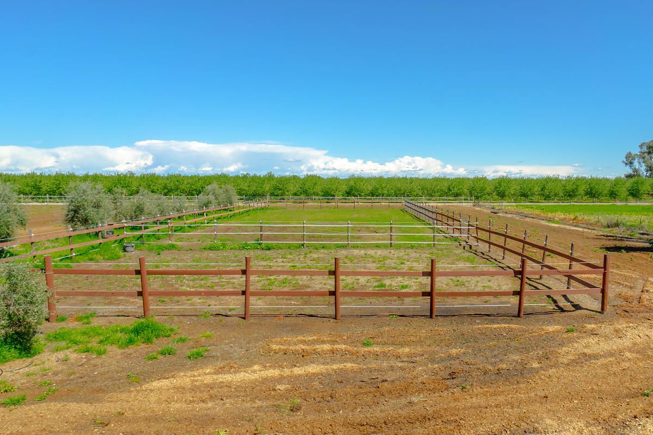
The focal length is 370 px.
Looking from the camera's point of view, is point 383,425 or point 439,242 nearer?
point 383,425

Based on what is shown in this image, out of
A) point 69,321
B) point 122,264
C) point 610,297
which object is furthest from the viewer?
point 122,264

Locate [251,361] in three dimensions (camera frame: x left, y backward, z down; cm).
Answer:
(124, -615, 238)

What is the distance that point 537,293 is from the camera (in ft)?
27.1

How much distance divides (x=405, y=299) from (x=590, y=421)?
571 centimetres

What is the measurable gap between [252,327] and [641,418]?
6280 mm

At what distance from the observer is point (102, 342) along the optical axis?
685 cm

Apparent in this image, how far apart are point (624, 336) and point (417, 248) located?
1122 centimetres

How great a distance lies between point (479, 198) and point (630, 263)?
2039 inches

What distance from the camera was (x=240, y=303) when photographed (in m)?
9.70

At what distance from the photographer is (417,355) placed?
6348 millimetres

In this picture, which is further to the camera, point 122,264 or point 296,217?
point 296,217

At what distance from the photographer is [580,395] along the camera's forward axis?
5035mm

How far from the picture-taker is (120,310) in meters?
8.87

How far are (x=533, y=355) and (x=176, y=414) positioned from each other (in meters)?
5.67

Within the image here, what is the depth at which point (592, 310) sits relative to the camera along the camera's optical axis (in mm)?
9055

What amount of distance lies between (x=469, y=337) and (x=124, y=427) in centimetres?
586

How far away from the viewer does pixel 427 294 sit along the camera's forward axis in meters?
8.33

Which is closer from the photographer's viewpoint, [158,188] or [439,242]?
[439,242]

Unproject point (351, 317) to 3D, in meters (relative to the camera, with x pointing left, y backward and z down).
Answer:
(-0.56, -8.44, 2.27)

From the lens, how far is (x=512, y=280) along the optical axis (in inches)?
481

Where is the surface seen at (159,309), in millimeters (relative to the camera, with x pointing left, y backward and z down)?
(3982, -8898, 2189)

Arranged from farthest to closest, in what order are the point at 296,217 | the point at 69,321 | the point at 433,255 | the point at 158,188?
the point at 158,188, the point at 296,217, the point at 433,255, the point at 69,321
